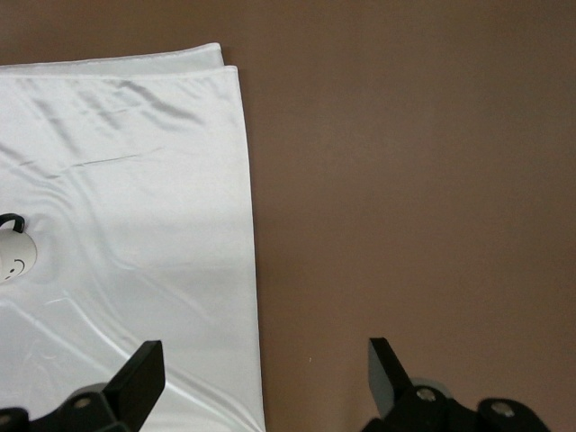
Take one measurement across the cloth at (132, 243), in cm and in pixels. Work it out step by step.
True span ≈ 39.0 cm
Edges: (38, 249), (252, 236)
Span in the image = √((252 − 38)² + (249 − 236)²) = 214 px
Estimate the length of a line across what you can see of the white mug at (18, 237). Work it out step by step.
True span ≈ 10.7 cm
Edges: (18, 215), (18, 275)
Span in the image = 275 − 215 = 60 px
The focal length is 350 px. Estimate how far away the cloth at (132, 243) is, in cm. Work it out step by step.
Distance from the camera = focal length × true span / span in the image = 350 × 39.0 / 214 = 63.8 cm
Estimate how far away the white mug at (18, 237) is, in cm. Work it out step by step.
Distance from the camera = focal length × true span / span in the image = 350 × 10.7 / 60 = 62.4 cm
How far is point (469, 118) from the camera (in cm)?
58.9
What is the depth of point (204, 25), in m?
0.57
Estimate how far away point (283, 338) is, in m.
0.64
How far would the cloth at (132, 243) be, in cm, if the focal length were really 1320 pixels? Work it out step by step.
Distance from the camera = focal length × true span / span in the image = 1320 × 39.0 / 214 = 240.6 cm
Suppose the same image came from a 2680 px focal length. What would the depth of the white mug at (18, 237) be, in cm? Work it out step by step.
Distance from the camera = focal length × true span / span in the image = 2680 × 10.7 / 60 = 477.9 cm
